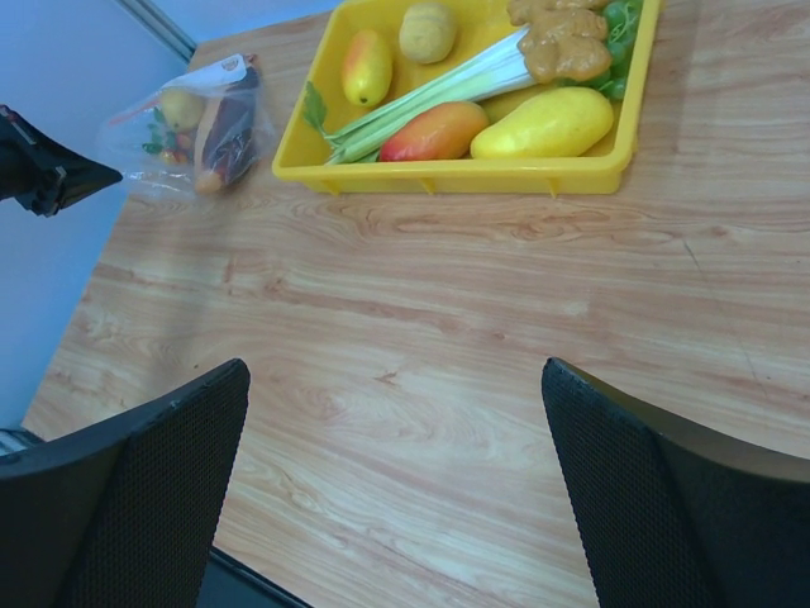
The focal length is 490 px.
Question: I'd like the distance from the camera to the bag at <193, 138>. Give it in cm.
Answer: 70.7 centimetres

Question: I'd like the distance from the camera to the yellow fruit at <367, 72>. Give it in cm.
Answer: 53.5 centimetres

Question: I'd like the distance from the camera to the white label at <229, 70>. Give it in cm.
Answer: 72.8 centimetres

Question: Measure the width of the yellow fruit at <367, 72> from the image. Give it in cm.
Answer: 5.5 centimetres

